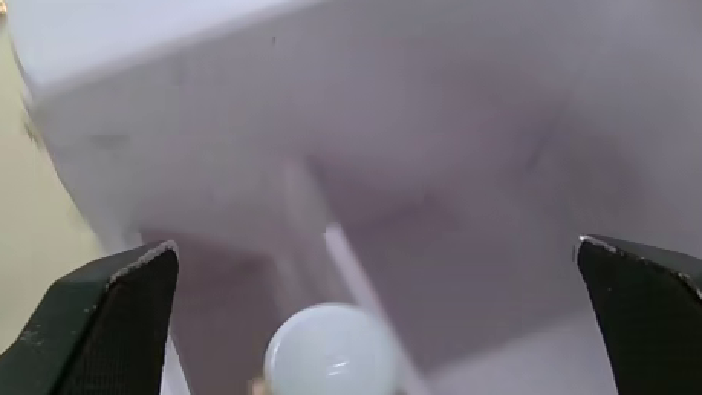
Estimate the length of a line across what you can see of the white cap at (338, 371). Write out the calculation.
Actual size ≈ 2.5 cm
Endpoints: (265, 371), (396, 371)
Apparent size = 396 - 265 = 131 px
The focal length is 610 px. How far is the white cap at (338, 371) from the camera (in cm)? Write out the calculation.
Depth = focal length * actual size / apparent size = 610 * 2.5 / 131 = 11.6 cm
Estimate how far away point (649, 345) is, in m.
0.082
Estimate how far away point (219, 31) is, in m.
0.159
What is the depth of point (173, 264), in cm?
10.5
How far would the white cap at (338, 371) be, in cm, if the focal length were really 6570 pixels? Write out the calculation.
Depth = focal length * actual size / apparent size = 6570 * 2.5 / 131 = 125.4 cm
